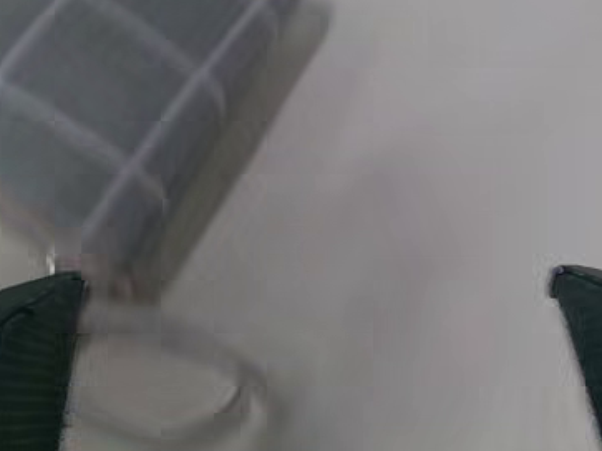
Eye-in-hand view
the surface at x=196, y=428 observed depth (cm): 13.9
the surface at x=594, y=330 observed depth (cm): 9.2
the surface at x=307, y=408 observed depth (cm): 14.5
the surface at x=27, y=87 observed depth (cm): 15.1
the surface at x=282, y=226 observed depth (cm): 17.1
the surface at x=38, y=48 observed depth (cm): 15.6
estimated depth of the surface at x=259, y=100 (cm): 19.3
